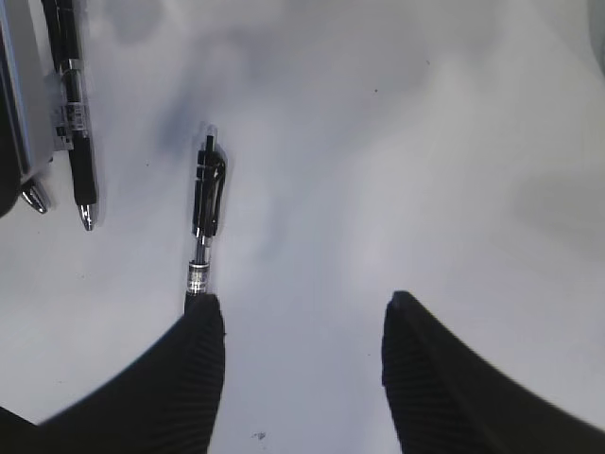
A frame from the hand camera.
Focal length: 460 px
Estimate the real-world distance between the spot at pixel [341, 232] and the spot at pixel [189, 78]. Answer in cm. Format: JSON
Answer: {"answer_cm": 12.2}
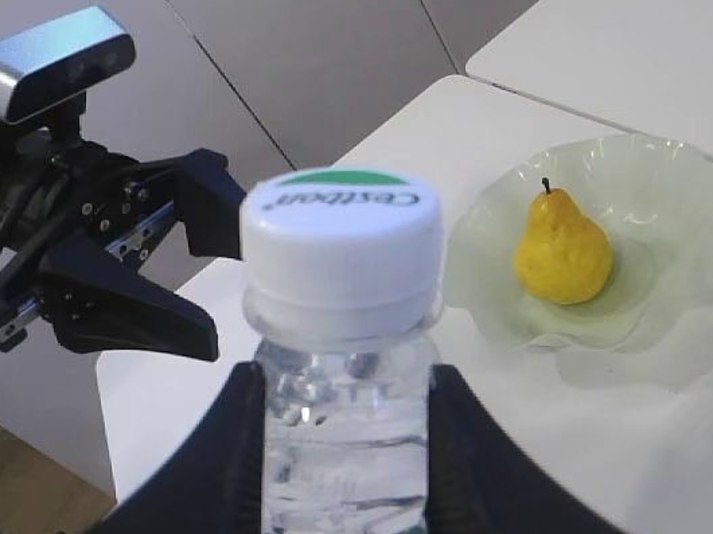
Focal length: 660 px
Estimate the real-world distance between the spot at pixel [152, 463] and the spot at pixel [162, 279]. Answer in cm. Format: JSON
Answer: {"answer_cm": 75.1}
